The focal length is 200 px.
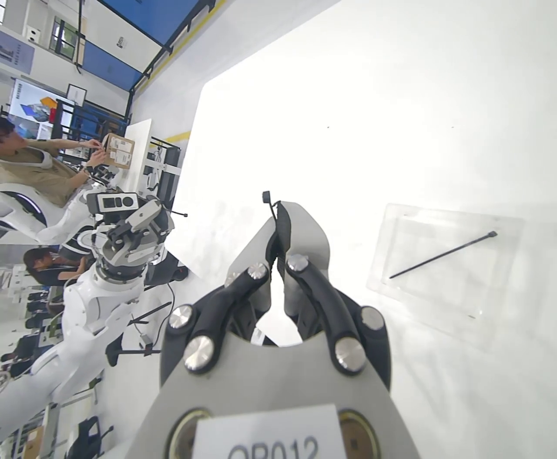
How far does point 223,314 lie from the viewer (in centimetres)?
6.8

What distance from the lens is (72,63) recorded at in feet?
10.46

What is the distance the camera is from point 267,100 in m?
0.42

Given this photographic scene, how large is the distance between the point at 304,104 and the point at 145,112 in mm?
4346

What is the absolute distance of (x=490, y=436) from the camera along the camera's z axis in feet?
0.53

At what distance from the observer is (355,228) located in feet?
0.88

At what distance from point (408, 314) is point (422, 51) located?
0.32m

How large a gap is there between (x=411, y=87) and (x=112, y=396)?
4.24m

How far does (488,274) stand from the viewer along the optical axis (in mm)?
180

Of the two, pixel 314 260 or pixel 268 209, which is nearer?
pixel 314 260

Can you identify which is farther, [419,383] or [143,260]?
[143,260]

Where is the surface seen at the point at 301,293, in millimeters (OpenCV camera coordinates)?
(4, 33, 82)

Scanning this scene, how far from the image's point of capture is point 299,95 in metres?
0.37

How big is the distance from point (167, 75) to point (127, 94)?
1593 millimetres

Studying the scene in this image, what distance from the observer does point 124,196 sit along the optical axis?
13.63 inches

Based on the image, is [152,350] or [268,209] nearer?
[268,209]

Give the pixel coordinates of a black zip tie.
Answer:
[266,197]

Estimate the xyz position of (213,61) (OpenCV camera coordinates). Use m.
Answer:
(-0.890, -1.721, 2.166)
